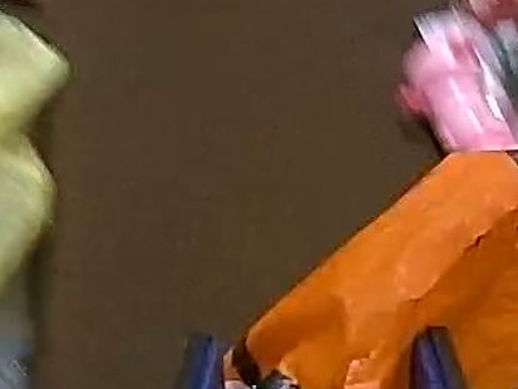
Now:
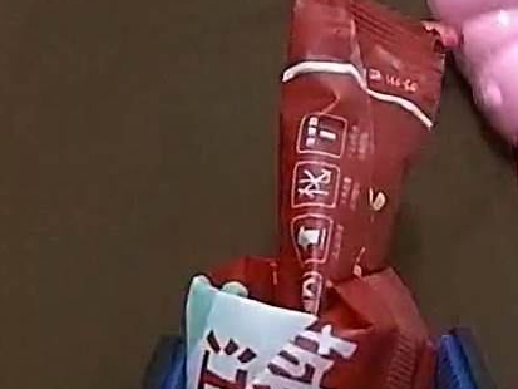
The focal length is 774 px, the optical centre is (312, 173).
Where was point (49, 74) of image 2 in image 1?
[190, 128]
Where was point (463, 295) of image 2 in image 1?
hidden
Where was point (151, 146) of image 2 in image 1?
[254, 169]
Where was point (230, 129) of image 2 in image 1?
[296, 160]
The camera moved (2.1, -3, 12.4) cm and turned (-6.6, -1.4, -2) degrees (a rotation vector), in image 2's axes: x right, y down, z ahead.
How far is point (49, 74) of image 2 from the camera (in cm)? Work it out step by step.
Same point in image 1: (190, 128)
Lens distortion: too large to triangulate
Depth ≈ 16.6 cm
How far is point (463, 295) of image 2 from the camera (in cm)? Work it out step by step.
Same point in image 1: hidden, so can't triangulate
Depth ≈ 17.6 cm
